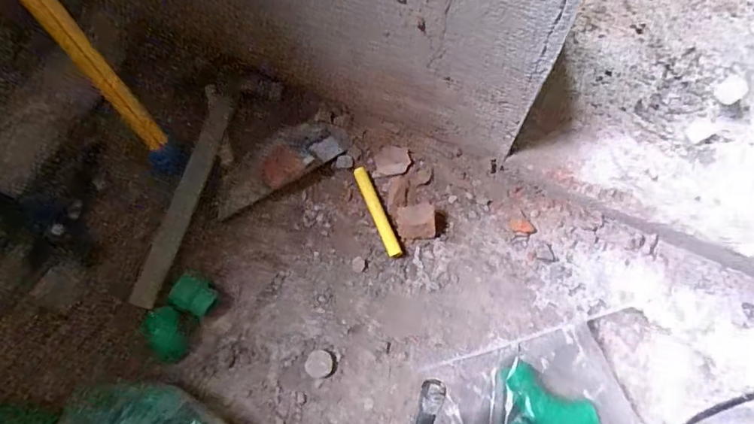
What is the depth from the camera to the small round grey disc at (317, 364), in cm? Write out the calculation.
Edge pixels: (304, 364), (334, 364)
Real size across the line of sight ≈ 3.5 cm
Size in the image = 334 − 304 = 30 px
Focal length ≈ 490 px
Distance = focal length × real size ÷ size in the image = 490 × 3.5 ÷ 30 = 57.2 cm
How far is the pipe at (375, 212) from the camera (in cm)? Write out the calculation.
Edge pixels: (358, 167), (397, 257)
Real size across the line of sight ≈ 12.3 cm
Size in the image = √((397 − 358)² + (257 − 167)²) = 98 px
Distance = focal length × real size ÷ size in the image = 490 × 12.3 ÷ 98 = 61.5 cm
